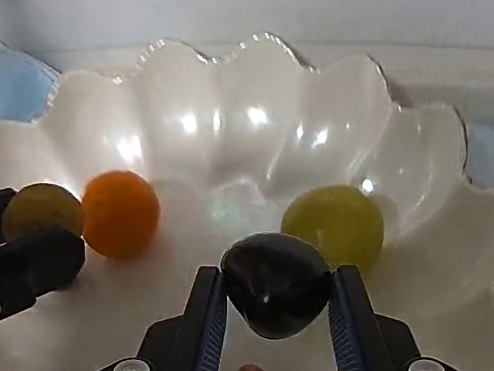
Rotate the picture 90 degrees clockwise: which edge, top or bottom, is the orange fruit at column 120, row 214 now closer to?
[1] top [2] bottom
[1]
If a detector's box slid from the dark purple plum onto the orange fruit at column 120, row 214 by mistake, did it slide left or right?
[1] left [2] right
[1]
Imagine arms parked at each side of the frame. Which arm, left or right, would need to stretch less to reach the green fruit at column 333, row 225?
[1] left [2] right
[2]
If they were matching objects, which would take up more pixels in this wrist-camera shot, the green fruit at column 333, row 225 or the dark purple plum?
[1] the green fruit [2] the dark purple plum
[2]
Turn this picture through a full turn: is the white scalloped bowl at column 459, row 174 then on the right or left of it?
[1] right [2] left
[1]
First claim: the green fruit at column 333, row 225 is nearer the camera than the dark purple plum. Second claim: the dark purple plum is nearer the camera than the green fruit at column 333, row 225. Which is false, the second claim or the first claim?
[1] the first claim [2] the second claim
[1]
